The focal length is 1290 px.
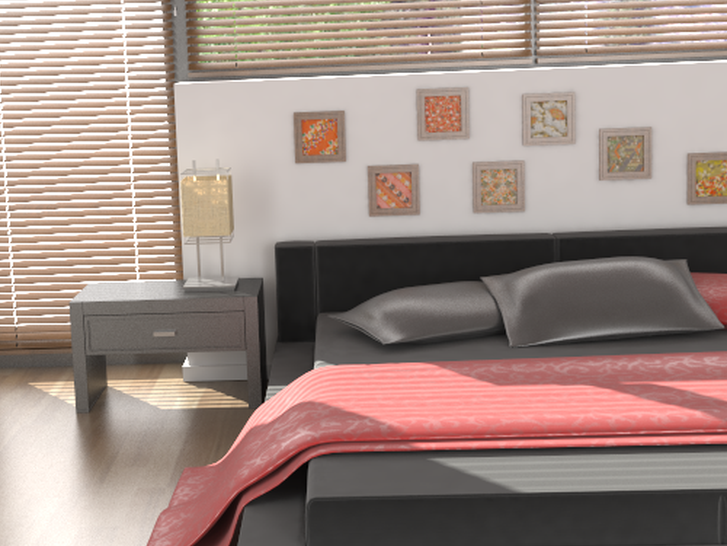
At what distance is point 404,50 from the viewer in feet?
17.4

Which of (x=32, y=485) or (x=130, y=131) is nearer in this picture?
(x=32, y=485)

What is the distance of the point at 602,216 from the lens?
5.15 m

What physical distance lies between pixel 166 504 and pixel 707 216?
2.52 m

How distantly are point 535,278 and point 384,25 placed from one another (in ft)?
4.55

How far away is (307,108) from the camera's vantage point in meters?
5.05

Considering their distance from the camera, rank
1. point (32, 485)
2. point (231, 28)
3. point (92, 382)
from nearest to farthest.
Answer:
point (32, 485) → point (92, 382) → point (231, 28)

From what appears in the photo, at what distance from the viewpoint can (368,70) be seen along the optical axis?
17.5ft

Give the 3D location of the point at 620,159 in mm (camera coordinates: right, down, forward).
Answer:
(996, -444, 5112)

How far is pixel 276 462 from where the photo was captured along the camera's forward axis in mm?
3261

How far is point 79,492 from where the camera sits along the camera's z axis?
3.91m

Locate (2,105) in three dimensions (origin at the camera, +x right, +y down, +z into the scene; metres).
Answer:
(-1.52, -0.70, 5.30)

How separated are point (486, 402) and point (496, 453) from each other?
0.29 meters

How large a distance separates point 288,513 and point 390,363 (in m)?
1.05

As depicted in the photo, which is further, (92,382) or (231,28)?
(231,28)

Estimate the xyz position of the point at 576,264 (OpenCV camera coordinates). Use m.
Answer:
(0.73, -0.03, 4.54)

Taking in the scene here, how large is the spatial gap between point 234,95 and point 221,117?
0.10 meters

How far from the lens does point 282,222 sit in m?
5.13

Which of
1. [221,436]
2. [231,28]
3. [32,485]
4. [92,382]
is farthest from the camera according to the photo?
[231,28]

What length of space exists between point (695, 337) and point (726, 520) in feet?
5.04

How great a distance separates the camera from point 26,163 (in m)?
5.35

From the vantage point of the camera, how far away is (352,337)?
179 inches
